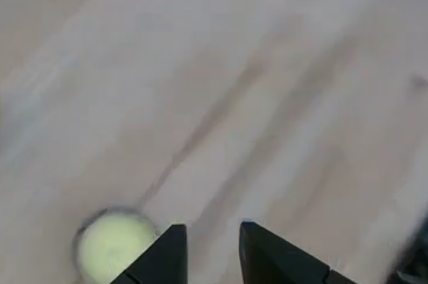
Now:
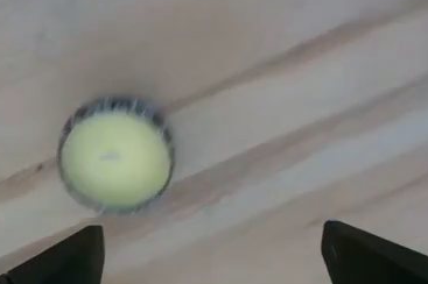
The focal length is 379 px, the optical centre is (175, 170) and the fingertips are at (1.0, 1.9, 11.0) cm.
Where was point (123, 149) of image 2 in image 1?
[118, 243]
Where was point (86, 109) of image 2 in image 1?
[83, 227]
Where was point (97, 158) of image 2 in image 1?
[105, 257]
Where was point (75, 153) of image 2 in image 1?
[87, 259]
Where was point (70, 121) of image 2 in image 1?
[74, 241]
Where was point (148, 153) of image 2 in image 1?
[139, 237]
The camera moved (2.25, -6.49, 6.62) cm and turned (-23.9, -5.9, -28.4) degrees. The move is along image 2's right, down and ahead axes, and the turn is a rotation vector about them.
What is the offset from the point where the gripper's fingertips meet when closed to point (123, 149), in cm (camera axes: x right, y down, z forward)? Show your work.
In image 1: (118, 243)
Lens distortion: small
With the camera's turn undone = (118, 243) rotated by (23.9, 5.9, 28.4) degrees = (167, 62)
Parallax in y = 62 - 149 = -87 px
Pixels from centre = 62 - 170 = -108 px
Depth = (focal length · move down - pixels from centre · move ahead) / parallax = (379 · (-6.49) - (-108) · 6.62) / (-87) = (-2459.71 - (-714.96)) / (-87) = -1744.75 / (-87) = 20.1 cm
Right of the camera = (x - centre x) · depth / focal length = (123 - 175) · 20.1 / 379 = -2.8 cm
Down from the camera = (y - centre y) · depth / focal length = (149 - 170) · 20.1 / 379 = -1.1 cm
From the fingertips = (right, down, depth) - fingertips = (-2.8, -1.1, 20.1) - (1.0, 1.9, 11.0) = (-3.8, -3.0, 9.1) cm
Between the fingers? no
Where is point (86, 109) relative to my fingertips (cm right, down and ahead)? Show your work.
In image 1: (83, 227)
Lens distortion: small
With the camera's turn undone = (83, 227) rotated by (23.9, 5.9, 28.4) degrees = (142, 30)
Parallax in y = 30 - 109 = -79 px
Pixels from centre = 30 - 170 = -140 px
Depth = (focal length · move down - pixels from centre · move ahead) / parallax = (379 · (-6.49) - (-140) · 6.62) / (-79) = (-2459.71 - (-926.8)) / (-79) = -1532.91 / (-79) = 19.4 cm
Right of the camera = (x - centre x) · depth / focal length = (86 - 175) · 19.4 / 379 = -4.6 cm
Down from the camera = (y - centre y) · depth / focal length = (109 - 170) · 19.4 / 379 = -3.1 cm
From the fingertips = (right, down, depth) - fingertips = (-4.6, -3.1, 19.4) - (1.0, 1.9, 11.0) = (-5.6, -5.0, 8.4) cm
Between the fingers? no
